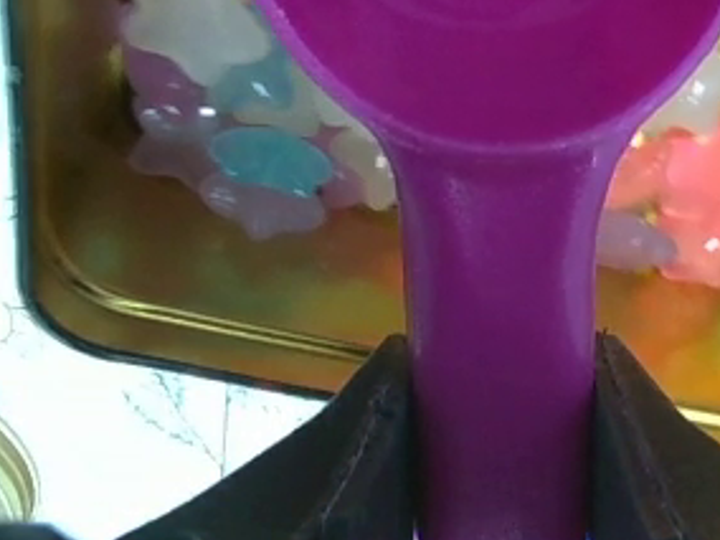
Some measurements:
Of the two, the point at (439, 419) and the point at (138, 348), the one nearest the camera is the point at (439, 419).
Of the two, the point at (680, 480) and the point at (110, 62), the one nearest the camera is the point at (680, 480).
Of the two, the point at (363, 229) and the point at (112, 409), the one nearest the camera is the point at (363, 229).
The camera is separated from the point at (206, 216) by 18.9 centimetres.
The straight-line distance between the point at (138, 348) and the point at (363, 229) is 4.6 centimetres.
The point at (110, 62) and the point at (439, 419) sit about 9.4 centimetres from each other.
